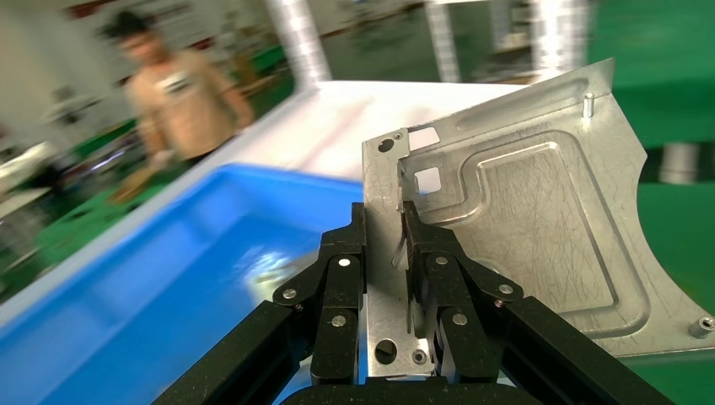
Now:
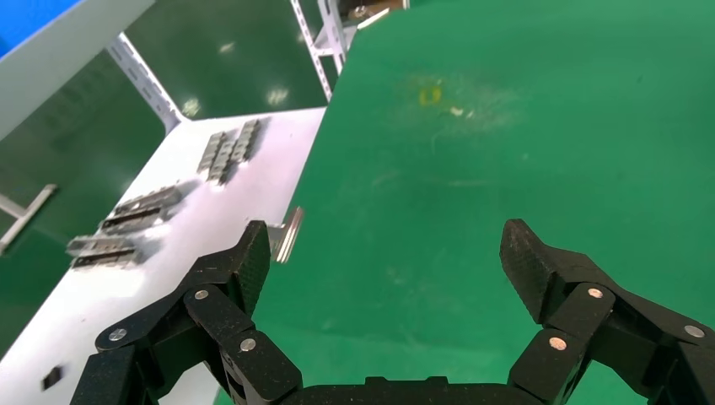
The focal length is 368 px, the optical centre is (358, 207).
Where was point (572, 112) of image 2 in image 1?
out of view
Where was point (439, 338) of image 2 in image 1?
out of view
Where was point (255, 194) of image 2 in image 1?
hidden
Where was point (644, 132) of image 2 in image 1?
out of view
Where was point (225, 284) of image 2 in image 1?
on the gripper
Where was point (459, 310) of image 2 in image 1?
out of view
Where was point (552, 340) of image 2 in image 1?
on the gripper
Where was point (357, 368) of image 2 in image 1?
out of view
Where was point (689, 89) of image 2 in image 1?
out of view
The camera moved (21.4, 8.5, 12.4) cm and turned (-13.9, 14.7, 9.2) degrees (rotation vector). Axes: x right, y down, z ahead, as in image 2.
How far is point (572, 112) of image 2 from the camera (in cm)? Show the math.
In image 1: out of view, so can't triangulate
Depth: about 46.2 cm
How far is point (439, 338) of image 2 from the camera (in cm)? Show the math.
In image 1: out of view, so can't triangulate
Depth: about 31.1 cm
